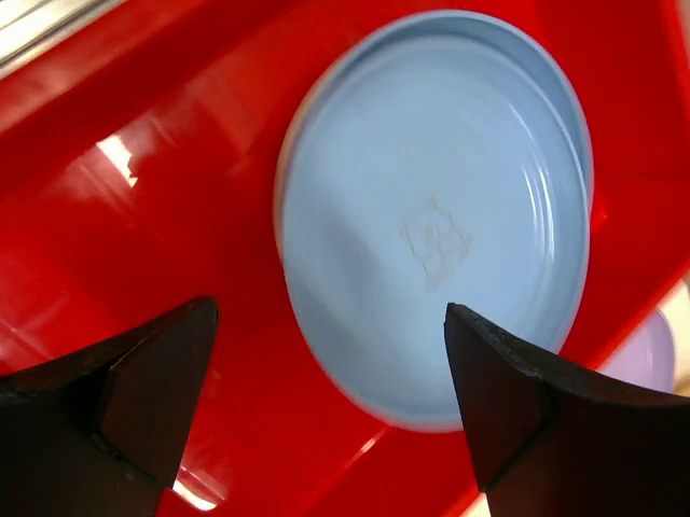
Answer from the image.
[request] Is the red bin near (163, 214) positioned left of the gripper?
(A) No (B) Yes
[reply] B
[request] Which horizontal direction in the frame leads the blue plate near (431, 214) to the red bin near (163, 214)?
(A) right (B) left
[reply] B
[request] Is it true that advancing the gripper 40mm would make its fingertips overshoot the blue plate near (431, 214)?
(A) No (B) Yes
[reply] A
